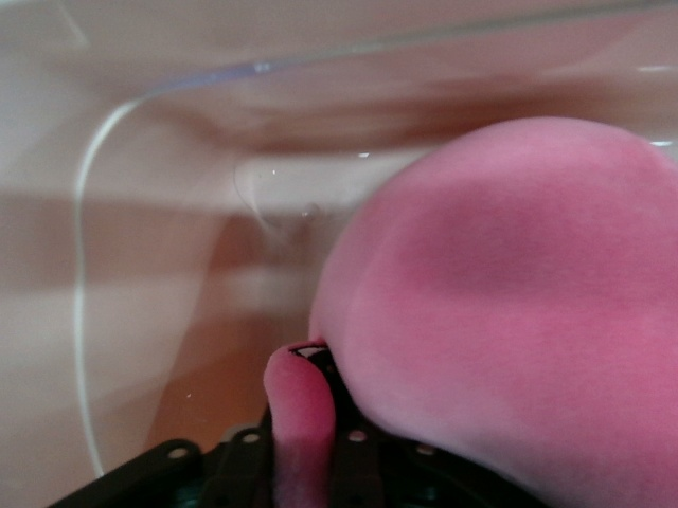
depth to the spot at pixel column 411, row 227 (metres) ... 0.120
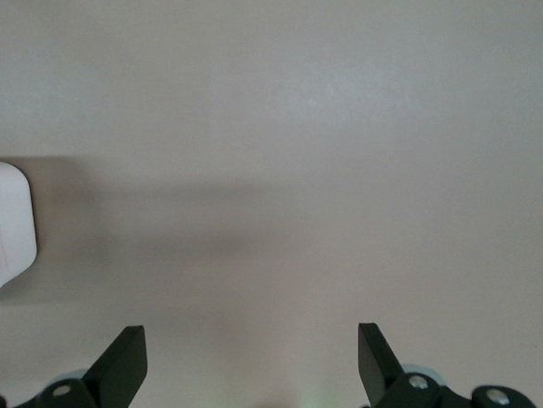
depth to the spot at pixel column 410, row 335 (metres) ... 0.667
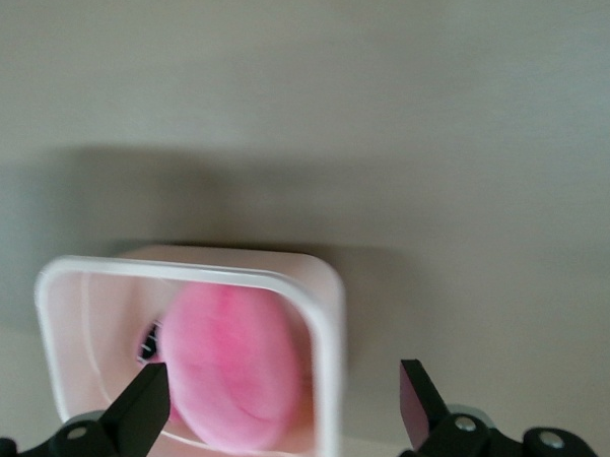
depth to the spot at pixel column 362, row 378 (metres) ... 0.474
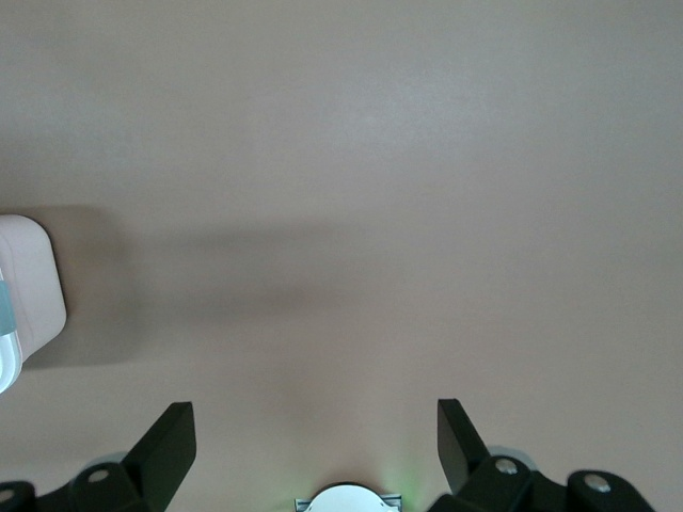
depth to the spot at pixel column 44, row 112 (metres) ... 0.569
